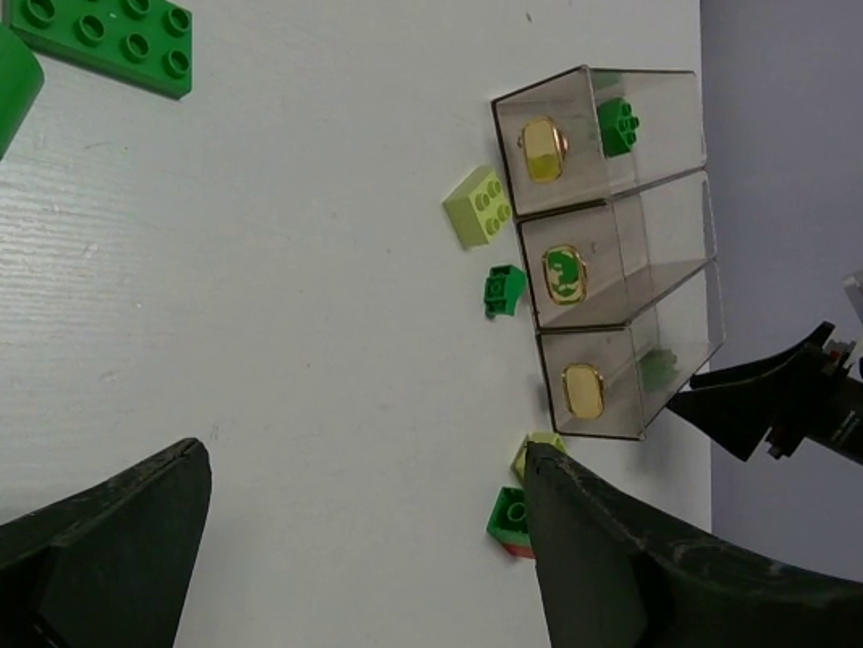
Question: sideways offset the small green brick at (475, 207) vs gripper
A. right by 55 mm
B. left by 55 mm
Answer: A. right by 55 mm

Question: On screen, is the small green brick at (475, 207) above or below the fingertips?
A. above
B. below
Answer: A. above

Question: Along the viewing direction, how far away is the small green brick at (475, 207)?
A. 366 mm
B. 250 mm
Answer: A. 366 mm

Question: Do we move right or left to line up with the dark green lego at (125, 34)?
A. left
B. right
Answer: A. left

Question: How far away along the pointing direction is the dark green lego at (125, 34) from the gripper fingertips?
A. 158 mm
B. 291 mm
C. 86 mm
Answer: A. 158 mm

